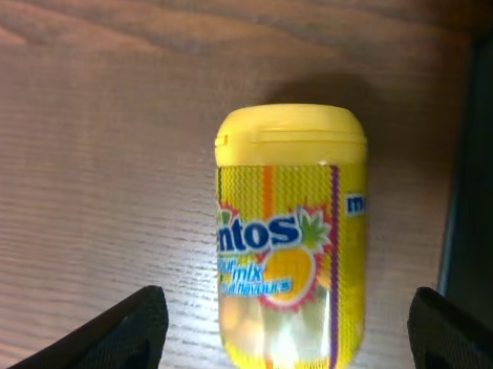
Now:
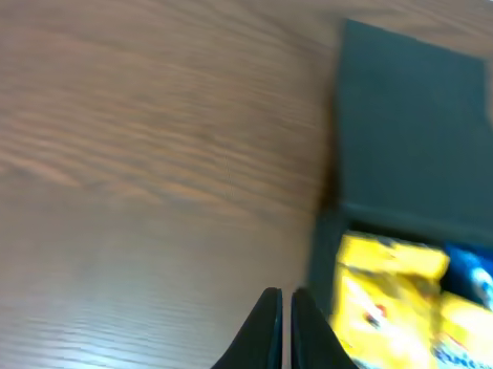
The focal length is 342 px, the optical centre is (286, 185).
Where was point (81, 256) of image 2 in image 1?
[45, 161]
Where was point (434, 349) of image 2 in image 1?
out of view
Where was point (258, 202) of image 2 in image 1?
[342, 21]
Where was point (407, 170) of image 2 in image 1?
out of view
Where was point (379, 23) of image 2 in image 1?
out of view
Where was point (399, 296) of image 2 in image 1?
out of view
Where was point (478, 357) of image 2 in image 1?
out of view
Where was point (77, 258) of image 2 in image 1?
[39, 165]
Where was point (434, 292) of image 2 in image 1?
out of view
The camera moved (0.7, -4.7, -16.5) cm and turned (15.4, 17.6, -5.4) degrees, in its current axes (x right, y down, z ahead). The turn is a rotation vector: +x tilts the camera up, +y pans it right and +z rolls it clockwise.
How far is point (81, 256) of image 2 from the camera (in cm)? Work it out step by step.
In image 1: (45, 161)
Lens distortion: small
Without the rotation = (45, 161) rotated by (-15.4, -17.6, 5.4) degrees = (-168, 225)
Disparity in x = -168 - 81 = -249 px
Pixels from centre = -168 - 286 = -454 px
Depth = (focal length * move right - pixels from centre * move ahead) / disparity = (342 * 0.7 - (-454) * (-16.5)) / (-249) = (239.4 - 7491) / (-249) = -7251.6 / (-249) = 29.1 cm
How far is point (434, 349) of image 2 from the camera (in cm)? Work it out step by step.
In image 1: out of view, so can't triangulate
Estimated depth ~ 26.8 cm
